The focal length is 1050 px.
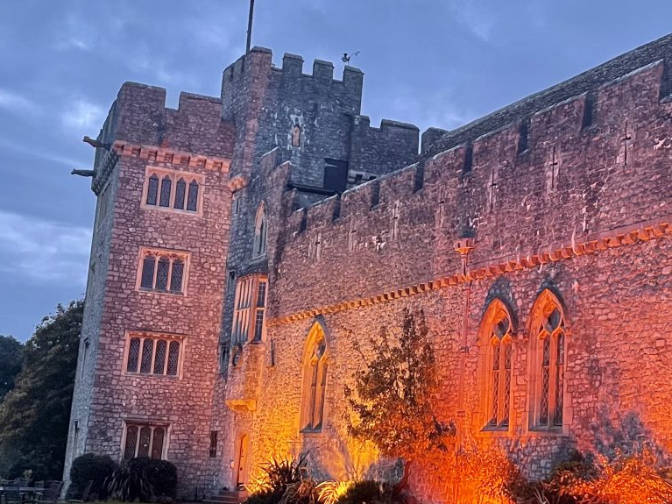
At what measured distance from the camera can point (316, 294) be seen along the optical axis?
23.6m

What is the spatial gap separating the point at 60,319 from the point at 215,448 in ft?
31.6

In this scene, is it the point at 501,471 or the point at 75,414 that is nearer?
the point at 501,471

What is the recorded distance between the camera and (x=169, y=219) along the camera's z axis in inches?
1143

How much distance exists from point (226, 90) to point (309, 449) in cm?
1223

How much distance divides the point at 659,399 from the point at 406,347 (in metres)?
6.58

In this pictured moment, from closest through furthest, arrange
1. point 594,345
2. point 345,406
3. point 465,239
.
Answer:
point 594,345, point 465,239, point 345,406

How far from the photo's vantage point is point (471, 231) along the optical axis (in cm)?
1813

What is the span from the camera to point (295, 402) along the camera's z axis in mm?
23951

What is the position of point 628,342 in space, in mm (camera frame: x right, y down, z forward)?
(4036, 1253, 14133)

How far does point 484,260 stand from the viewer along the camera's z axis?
17623 mm

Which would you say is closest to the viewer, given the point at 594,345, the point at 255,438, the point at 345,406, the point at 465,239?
the point at 594,345

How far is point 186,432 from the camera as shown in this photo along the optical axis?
92.5 feet

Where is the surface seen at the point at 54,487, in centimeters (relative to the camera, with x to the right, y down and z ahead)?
(-527, 446, 2068)

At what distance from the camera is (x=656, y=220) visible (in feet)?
45.6

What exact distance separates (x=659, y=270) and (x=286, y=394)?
1238 cm

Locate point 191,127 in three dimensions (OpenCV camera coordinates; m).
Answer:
(-3.92, -3.42, 29.40)

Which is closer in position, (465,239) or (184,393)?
(465,239)

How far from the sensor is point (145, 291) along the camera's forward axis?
93.2 feet

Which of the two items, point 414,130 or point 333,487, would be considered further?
point 414,130

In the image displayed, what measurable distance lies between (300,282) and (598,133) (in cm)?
1061

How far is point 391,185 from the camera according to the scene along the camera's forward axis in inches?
832

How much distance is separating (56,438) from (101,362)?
6.85 m
